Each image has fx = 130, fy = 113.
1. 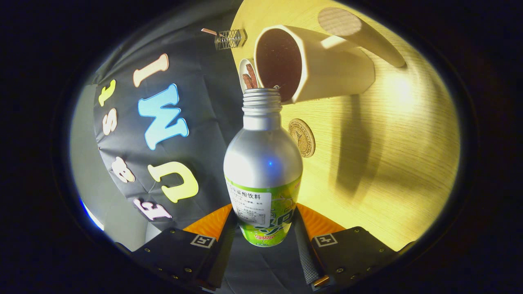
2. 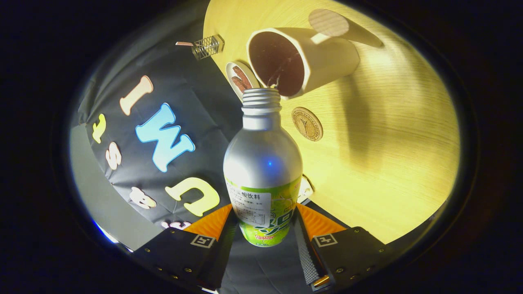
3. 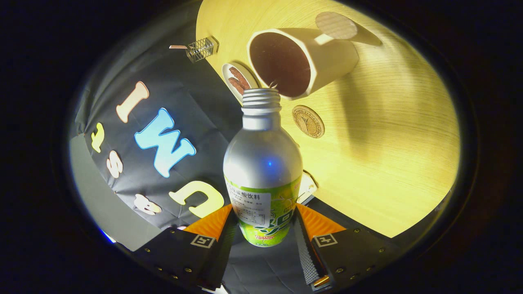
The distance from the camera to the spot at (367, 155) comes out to 21.0 cm.
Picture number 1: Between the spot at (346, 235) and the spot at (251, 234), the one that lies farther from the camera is the spot at (251, 234).
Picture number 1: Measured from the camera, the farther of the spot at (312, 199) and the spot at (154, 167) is the spot at (154, 167).
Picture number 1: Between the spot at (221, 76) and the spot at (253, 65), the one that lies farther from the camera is the spot at (221, 76).
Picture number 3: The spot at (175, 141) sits 61.5 cm from the camera.
